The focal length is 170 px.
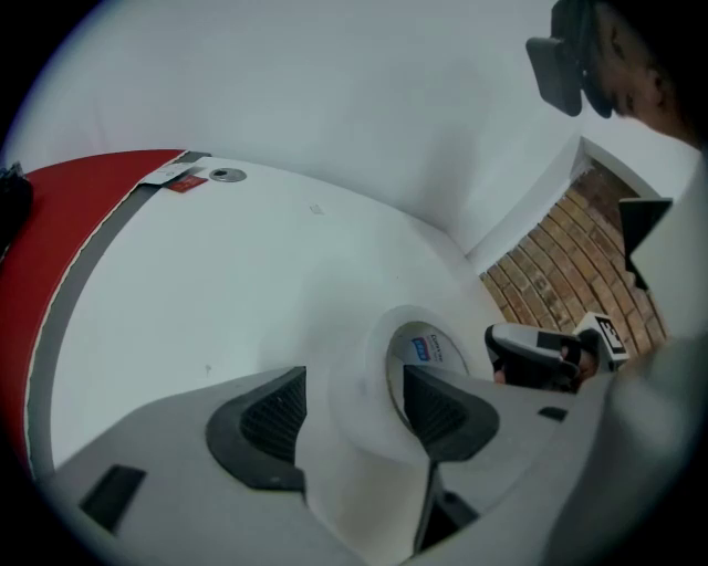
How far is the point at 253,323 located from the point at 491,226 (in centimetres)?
73.8

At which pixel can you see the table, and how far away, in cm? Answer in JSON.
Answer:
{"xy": [221, 286], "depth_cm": 14.1}

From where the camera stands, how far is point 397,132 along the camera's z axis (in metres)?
0.335

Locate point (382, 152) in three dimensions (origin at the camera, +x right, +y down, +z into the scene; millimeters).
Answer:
(66, -351, 373)

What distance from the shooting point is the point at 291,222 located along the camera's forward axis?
24.3 centimetres

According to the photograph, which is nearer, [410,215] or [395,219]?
[395,219]

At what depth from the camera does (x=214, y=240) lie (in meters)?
0.163

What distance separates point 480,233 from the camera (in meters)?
0.535

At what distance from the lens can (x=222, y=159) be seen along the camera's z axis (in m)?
0.270

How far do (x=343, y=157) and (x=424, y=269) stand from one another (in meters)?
0.346

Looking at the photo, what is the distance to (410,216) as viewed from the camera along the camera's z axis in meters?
0.540

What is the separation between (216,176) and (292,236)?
221 millimetres

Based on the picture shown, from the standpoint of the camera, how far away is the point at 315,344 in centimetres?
15.5

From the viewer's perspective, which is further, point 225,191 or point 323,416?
point 225,191

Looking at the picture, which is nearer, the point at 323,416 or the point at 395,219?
the point at 323,416

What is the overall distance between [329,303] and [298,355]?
69mm

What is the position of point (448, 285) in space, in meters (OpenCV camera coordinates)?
(0.209, 0.005, 0.355)

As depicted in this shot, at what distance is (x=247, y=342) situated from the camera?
0.126 m
